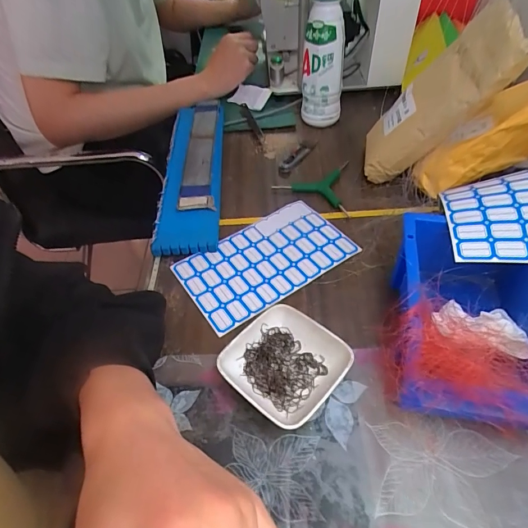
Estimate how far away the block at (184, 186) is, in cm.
55.4
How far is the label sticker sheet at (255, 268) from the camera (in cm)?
45.0
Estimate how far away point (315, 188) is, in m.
0.53
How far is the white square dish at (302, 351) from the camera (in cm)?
34.7
